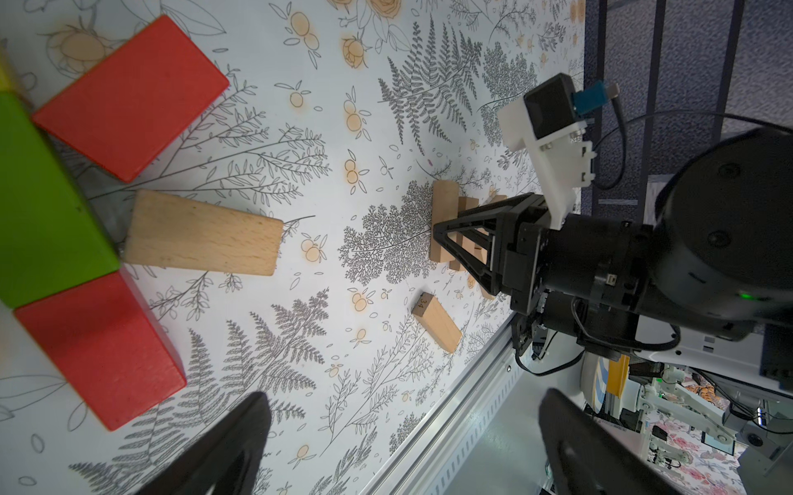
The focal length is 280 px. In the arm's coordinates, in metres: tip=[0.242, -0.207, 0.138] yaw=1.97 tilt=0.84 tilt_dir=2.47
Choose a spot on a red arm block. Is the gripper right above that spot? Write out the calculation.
Red arm block: pixel (130, 105)
Going straight down, the gripper lands at: (271, 315)
Gap right in the image ≈ -0.059 m
Gap up in the image ≈ 0.099 m
Image right, in the arm's axes = (cos(yaw), sin(yaw)) = (cos(1.97), sin(1.97)) = (-0.389, 0.921)
Image up, in the arm's axes = (-sin(yaw), cos(yaw)) = (-0.921, -0.389)
Move = gap right × image right + gap up × image up = -0.059 × (-0.389, 0.921) + 0.099 × (-0.921, -0.389) = (-0.068, -0.093) m
New position = tip + move = (0.242, -0.207) + (-0.068, -0.093) = (0.174, -0.300) m
Length of the move = √((-0.068)² + (-0.093)²) = 0.115 m
Lined up (within 0.02 m)? 0.115 ≥ 0.02, so no
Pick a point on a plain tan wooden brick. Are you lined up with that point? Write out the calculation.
Plain tan wooden brick: pixel (183, 232)
Going straight down, the gripper lands at: (271, 315)
Gap right in the image ≈ -0.045 m
Gap up in the image ≈ 0.053 m
Image right, in the arm's axes = (cos(yaw), sin(yaw)) = (cos(1.97), sin(1.97)) = (-0.389, 0.921)
Image up, in the arm's axes = (-sin(yaw), cos(yaw)) = (-0.921, -0.389)
Move = gap right × image right + gap up × image up = -0.045 × (-0.389, 0.921) + 0.053 × (-0.921, -0.389) = (-0.031, -0.062) m
New position = tip + move = (0.242, -0.207) + (-0.031, -0.062) = (0.211, -0.269) m
Length of the move = √((-0.031)² + (-0.062)²) = 0.069 m
Lined up (within 0.02 m)? 0.069 ≥ 0.02, so no
